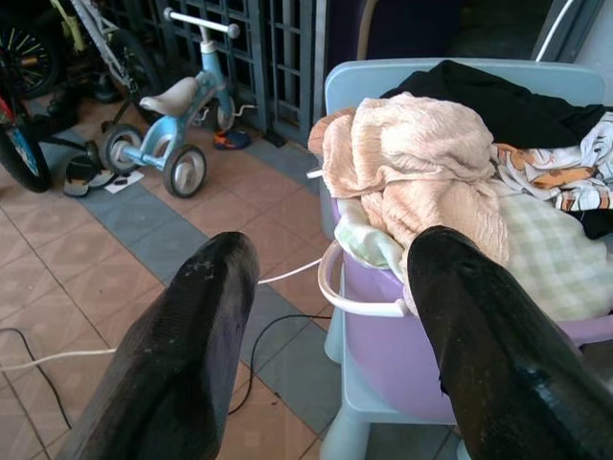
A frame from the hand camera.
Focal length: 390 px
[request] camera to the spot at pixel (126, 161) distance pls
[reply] 1294 millimeters.
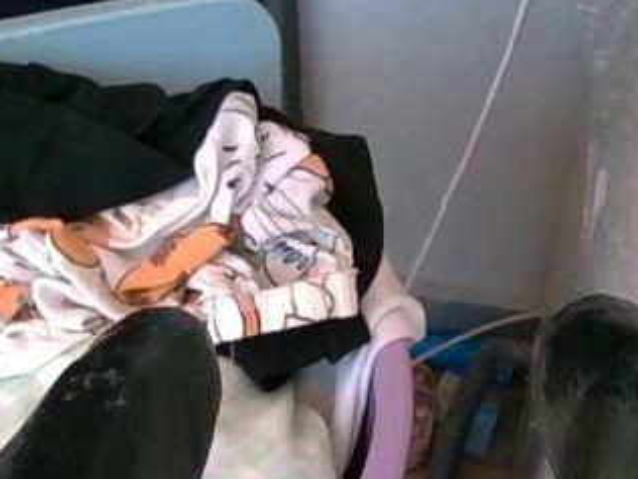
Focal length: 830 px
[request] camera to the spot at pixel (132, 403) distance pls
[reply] 75 millimeters.
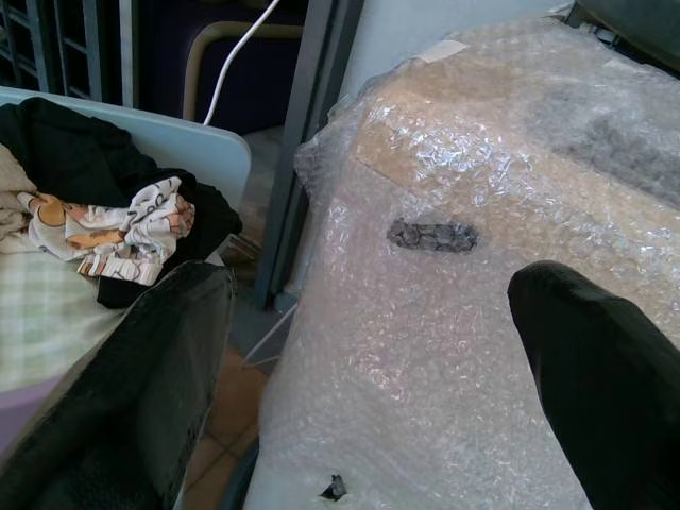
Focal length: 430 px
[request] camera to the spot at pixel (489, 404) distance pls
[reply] 265 millimeters.
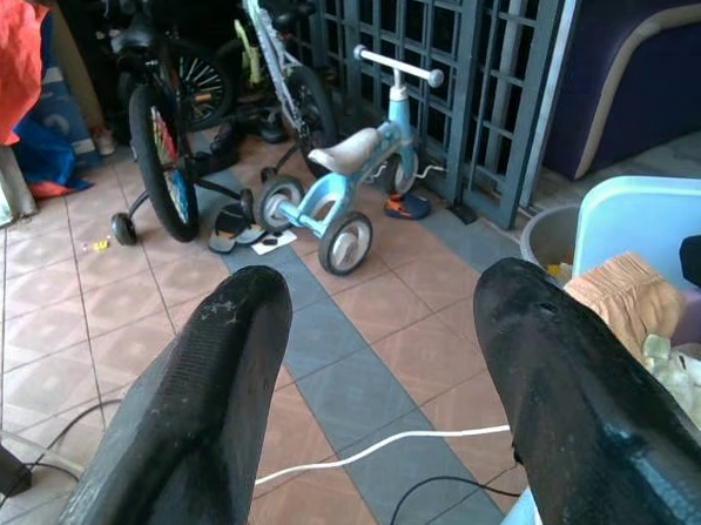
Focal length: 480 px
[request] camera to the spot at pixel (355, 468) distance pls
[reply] 887 millimeters.
